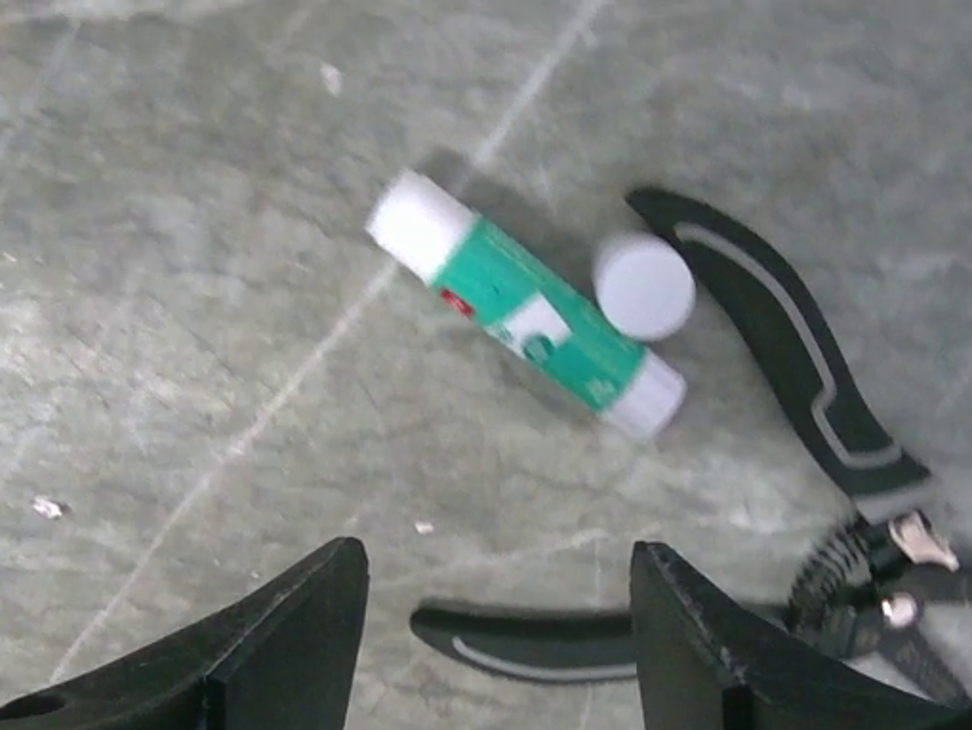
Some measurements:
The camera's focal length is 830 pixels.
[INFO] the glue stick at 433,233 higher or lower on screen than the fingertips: higher
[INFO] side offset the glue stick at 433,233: 0.6 inches to the left
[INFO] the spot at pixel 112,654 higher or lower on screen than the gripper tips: lower
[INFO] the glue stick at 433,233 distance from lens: 6.7 inches
